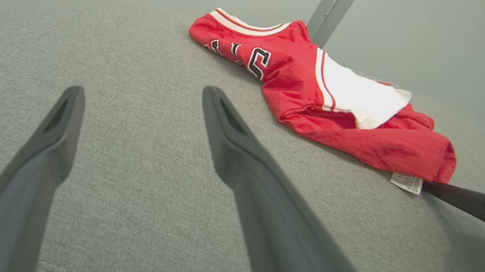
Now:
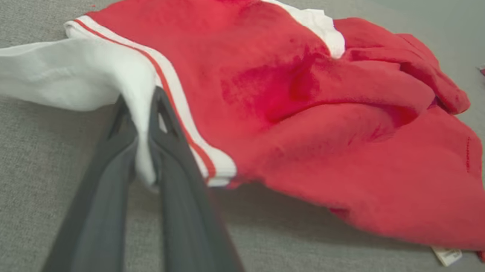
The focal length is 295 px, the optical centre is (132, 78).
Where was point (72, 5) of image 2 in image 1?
[188, 71]
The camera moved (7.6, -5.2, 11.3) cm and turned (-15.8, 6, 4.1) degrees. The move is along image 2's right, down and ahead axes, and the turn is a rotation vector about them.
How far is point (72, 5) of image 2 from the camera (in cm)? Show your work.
Match in image 1: (188, 71)
Lens distortion: small
Without the rotation = (188, 71) rotated by (15.8, -6, -4.1) degrees = (155, -15)
Disparity in x = 155 − 72 = 83 px
Pixels from centre = 155 − 132 = 23 px
Depth = (focal length × move right − pixels from centre × move ahead) / disparity = (295 × 7.6 − 23 × 11.3) / 83 = (2242 − 259.9) / 83 = 1982.1 / 83 = 23.9 cm
